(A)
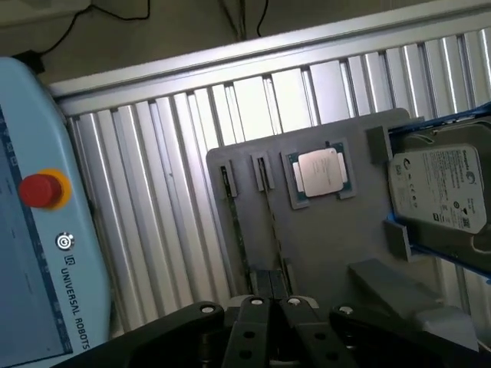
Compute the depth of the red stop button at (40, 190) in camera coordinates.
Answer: approximately 25.1cm
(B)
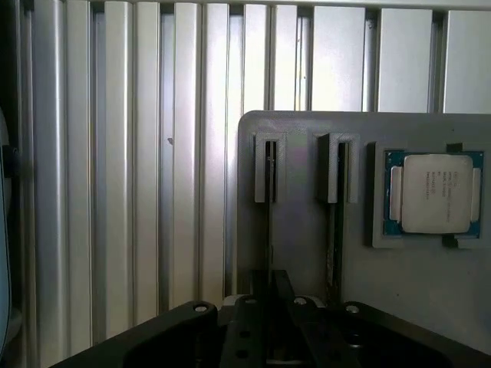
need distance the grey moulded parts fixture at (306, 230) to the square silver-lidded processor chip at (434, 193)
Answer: approximately 6.9cm
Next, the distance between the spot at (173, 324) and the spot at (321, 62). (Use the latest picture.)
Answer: approximately 15.7cm
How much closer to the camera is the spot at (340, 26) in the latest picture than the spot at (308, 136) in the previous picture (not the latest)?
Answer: 12.5cm
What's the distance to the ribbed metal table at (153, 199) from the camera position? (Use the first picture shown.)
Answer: approximately 31.3cm
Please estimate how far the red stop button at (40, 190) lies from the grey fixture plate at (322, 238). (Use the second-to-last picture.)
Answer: approximately 26.0cm
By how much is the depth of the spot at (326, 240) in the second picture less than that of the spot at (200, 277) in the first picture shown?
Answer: 14.4cm
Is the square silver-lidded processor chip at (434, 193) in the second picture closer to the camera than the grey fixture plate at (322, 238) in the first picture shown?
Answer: yes
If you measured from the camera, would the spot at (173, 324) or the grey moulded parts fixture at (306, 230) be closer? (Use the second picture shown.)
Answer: the spot at (173, 324)
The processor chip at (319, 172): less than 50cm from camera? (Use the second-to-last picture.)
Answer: yes
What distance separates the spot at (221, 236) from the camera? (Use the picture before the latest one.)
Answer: approximately 31.6cm
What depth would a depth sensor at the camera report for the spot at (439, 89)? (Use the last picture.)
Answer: approximately 17.9cm
